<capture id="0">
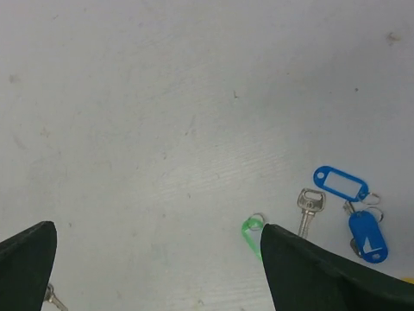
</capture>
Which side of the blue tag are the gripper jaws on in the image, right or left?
left

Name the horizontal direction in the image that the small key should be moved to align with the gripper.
left

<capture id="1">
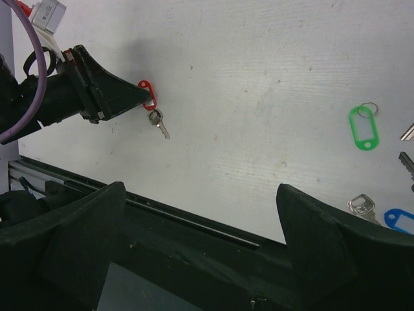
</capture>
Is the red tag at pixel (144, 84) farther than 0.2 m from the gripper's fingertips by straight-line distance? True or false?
True.

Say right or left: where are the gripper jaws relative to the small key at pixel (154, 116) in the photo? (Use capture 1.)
right

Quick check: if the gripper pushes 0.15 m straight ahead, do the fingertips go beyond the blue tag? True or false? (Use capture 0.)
True.

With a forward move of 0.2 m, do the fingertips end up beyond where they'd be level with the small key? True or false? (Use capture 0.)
True.

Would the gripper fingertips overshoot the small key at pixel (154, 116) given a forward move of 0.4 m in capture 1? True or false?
True.

